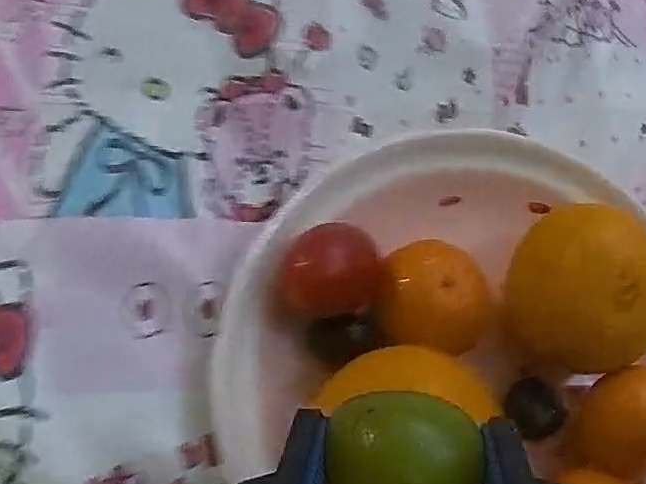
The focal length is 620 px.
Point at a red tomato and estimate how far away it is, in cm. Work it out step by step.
Location: (334, 264)
Edge pixels: (280, 270), (380, 270)
Size in pixels = 380 − 280 = 100 px
Actual size ≈ 3.3 cm
Distance from the camera = focal length × actual size / size in pixels = 620 × 3.3 / 100 = 20.5 cm
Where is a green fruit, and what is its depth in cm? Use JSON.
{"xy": [406, 463], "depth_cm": 10.3}
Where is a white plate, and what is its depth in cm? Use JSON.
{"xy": [461, 187], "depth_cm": 24.0}
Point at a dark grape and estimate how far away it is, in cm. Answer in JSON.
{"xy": [534, 404], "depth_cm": 22.0}
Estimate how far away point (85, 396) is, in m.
0.182
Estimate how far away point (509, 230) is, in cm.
24.7
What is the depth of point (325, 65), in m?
0.237
